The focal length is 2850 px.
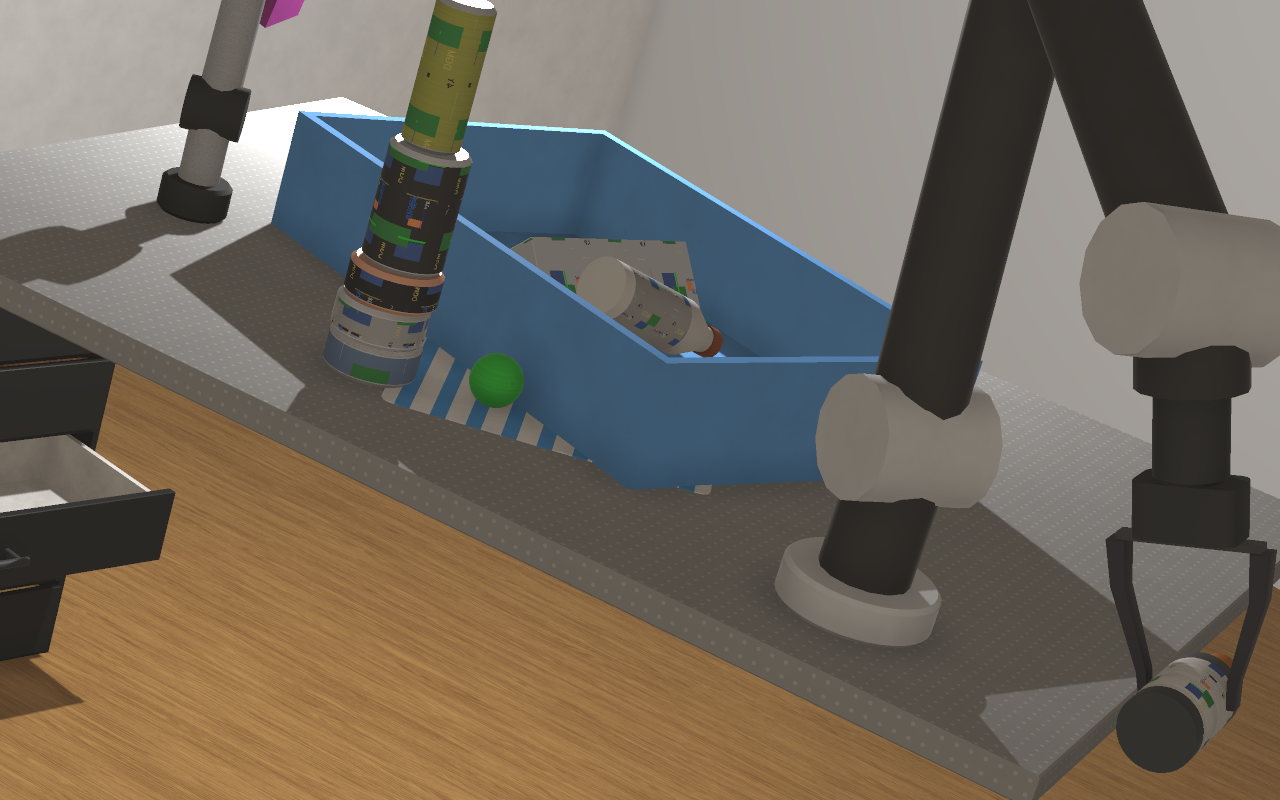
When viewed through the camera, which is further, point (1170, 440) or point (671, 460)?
point (671, 460)

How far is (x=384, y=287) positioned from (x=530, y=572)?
7.147 ft

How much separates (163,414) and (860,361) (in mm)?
2448

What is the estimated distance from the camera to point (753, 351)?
2.899 m

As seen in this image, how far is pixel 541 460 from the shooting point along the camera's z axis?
8.080 feet

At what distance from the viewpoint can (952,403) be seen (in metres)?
2.253

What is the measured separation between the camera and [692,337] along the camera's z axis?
263.7cm

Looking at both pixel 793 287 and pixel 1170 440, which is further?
pixel 793 287

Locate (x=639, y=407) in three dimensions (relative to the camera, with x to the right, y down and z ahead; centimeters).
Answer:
(0.0, 0.6, 244.4)

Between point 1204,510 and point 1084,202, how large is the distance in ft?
12.790

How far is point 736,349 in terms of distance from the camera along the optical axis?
289.1cm

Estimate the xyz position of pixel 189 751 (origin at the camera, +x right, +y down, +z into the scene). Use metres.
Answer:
(-0.596, 0.465, 3.764)

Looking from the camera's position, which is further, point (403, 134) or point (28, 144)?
point (28, 144)

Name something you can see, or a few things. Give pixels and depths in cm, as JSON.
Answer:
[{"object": "can", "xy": [448, 75], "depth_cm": 242.7}]

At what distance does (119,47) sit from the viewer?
208.64 inches

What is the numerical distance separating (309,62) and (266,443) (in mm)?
1151

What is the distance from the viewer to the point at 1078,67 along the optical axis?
2.031 meters

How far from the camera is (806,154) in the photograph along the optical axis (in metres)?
6.192
